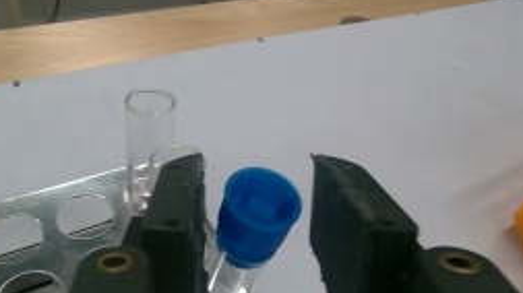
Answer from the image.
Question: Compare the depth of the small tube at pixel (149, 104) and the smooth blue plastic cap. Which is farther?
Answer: the small tube

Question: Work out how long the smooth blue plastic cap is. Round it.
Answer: 2 centimetres

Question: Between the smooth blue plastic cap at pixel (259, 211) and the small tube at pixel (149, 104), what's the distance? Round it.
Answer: 6 centimetres

